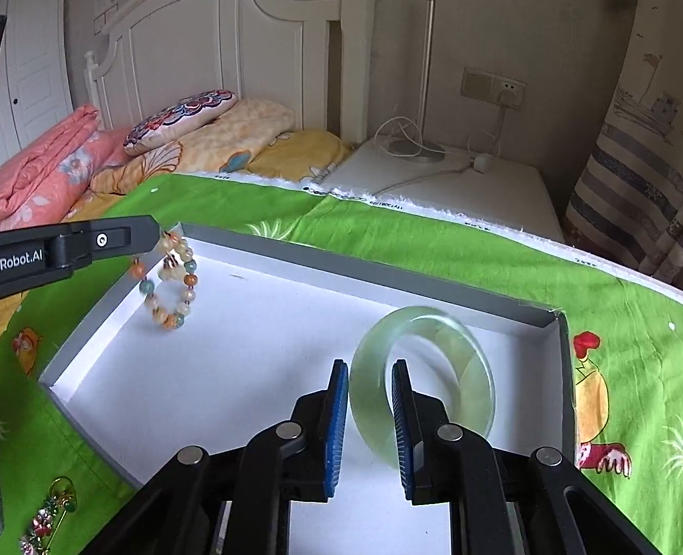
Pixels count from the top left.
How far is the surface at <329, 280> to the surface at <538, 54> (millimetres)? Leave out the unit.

859

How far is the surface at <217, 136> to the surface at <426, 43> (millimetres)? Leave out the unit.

575

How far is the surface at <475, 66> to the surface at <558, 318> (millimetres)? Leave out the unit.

815

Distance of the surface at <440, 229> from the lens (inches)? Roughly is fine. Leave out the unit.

11

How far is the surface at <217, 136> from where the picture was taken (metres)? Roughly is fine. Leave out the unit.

0.73

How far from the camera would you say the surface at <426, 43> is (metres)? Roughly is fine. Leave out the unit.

0.62

